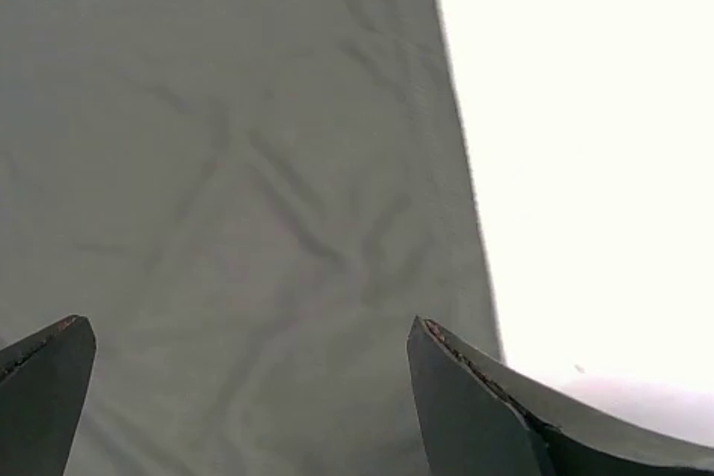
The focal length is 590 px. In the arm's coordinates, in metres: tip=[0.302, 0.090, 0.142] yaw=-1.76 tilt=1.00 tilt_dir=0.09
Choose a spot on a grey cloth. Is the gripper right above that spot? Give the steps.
Grey cloth: pixel (161, 116)
Where the gripper would land: (374, 318)
Gap right in the image ~ -0.115 m
Gap up in the image ~ 0.105 m
Image right, in the arm's axes = (cos(yaw), sin(yaw)) = (cos(-1.76), sin(-1.76)) = (-0.188, -0.982)
Image up, in the arm's axes = (-sin(yaw), cos(yaw)) = (0.982, -0.188)
Move = gap right * image right + gap up * image up = -0.115 * (-0.188, -0.982) + 0.105 * (0.982, -0.188) = (0.125, 0.093) m
Goal = tip + move = (0.302, 0.090) + (0.125, 0.093) = (0.427, 0.183) m
Length of the move = sqrt(0.125**2 + 0.093**2) = 0.156 m
Lined up (within 0.02 m)? 0.156 >= 0.02, so no
